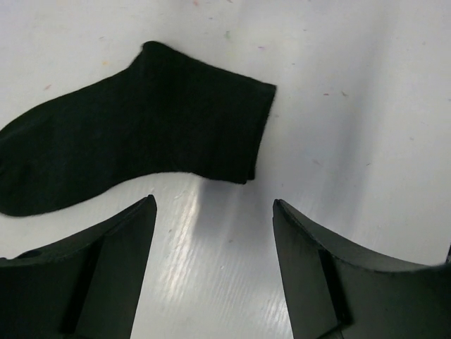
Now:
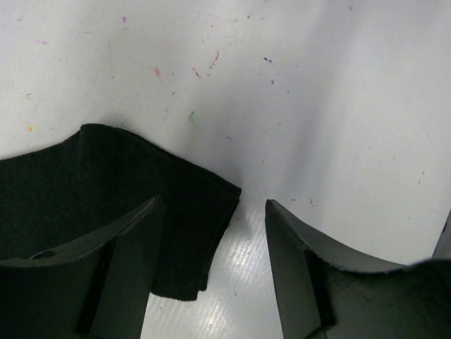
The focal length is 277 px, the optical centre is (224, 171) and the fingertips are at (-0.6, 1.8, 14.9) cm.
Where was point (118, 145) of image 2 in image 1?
[171, 60]
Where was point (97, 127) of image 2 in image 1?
[155, 44]
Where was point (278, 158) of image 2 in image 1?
[308, 59]
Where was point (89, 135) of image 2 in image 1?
[149, 49]
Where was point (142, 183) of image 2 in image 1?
[192, 90]
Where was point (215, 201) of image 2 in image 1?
[254, 97]
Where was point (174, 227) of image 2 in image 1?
[222, 123]
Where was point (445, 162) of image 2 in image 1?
out of view
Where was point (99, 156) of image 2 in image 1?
[157, 67]
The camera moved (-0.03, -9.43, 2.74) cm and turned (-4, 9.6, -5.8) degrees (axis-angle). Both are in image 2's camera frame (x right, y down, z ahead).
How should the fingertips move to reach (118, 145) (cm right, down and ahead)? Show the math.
In image 1: (171, 60)
Lens distortion: small
Without the rotation = (171, 60) rotated by (4, -9.6, 5.8) degrees = (132, 23)
Shift in y = 23 - 145 = -122 px
Pixels from centre = 23 - 171 = -148 px
Depth = (focal length * move down - pixels from centre * move ahead) / shift = (277 * (-9.43) - (-148) * 2.74) / (-122) = (-2612.11 - (-405.52)) / (-122) = -2206.59 / (-122) = 18.1 cm
Right of the camera = (x - centre x) * depth / focal length = (118 - 224) * 18.1 / 277 = -6.9 cm
Down from the camera = (y - centre y) * depth / focal length = (145 - 171) * 18.1 / 277 = -1.7 cm
Offset = (right, down, depth) - fingertips = (-6.9, -1.7, 18.1) - (-0.6, 1.8, 14.9) = (-6.3, -3.5, 3.2) cm
Between the fingers? no
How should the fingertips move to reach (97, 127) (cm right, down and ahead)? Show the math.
In image 1: (155, 44)
Lens distortion: small
Without the rotation = (155, 44) rotated by (4, -9.6, 5.8) degrees = (115, 2)
Shift in y = 2 - 127 = -125 px
Pixels from centre = 2 - 171 = -169 px
Depth = (focal length * move down - pixels from centre * move ahead) / shift = (277 * (-9.43) - (-169) * 2.74) / (-125) = (-2612.11 - (-463.06)) / (-125) = -2149.05 / (-125) = 17.2 cm
Right of the camera = (x - centre x) * depth / focal length = (97 - 224) * 17.2 / 277 = -7.9 cm
Down from the camera = (y - centre y) * depth / focal length = (127 - 171) * 17.2 / 277 = -2.7 cm
Offset = (right, down, depth) - fingertips = (-7.9, -2.7, 17.2) - (-0.6, 1.8, 14.9) = (-7.3, -4.5, 2.3) cm
Between the fingers? no
